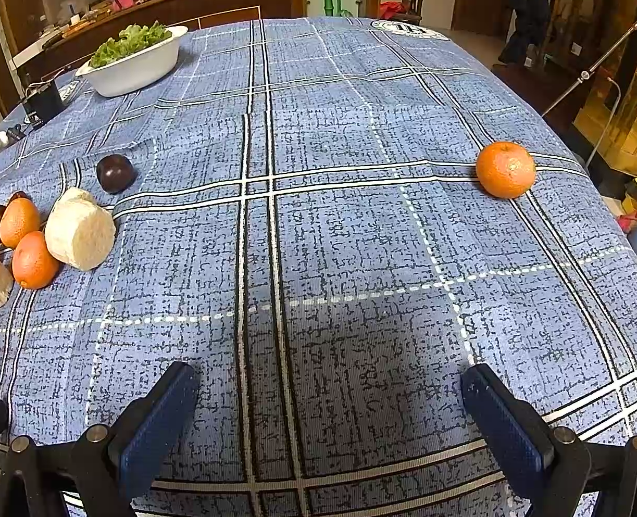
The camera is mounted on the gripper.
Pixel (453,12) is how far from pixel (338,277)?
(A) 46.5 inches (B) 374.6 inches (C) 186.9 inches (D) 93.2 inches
(C)

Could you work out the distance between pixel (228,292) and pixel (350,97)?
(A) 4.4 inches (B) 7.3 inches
(B)

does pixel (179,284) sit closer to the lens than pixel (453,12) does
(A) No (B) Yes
(B)

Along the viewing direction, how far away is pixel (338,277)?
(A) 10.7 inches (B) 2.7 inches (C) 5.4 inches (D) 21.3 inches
(C)

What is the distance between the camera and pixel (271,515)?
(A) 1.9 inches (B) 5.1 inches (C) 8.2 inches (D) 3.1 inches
(D)

